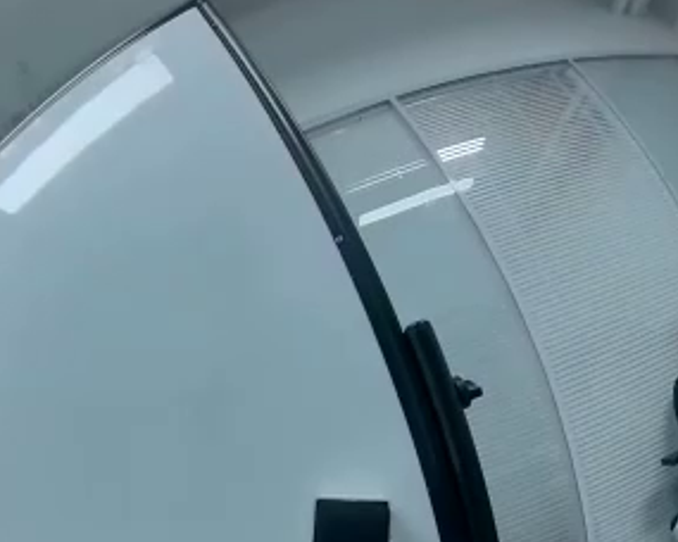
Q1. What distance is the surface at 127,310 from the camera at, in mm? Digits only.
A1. 312

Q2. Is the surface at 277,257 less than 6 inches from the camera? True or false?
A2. False.

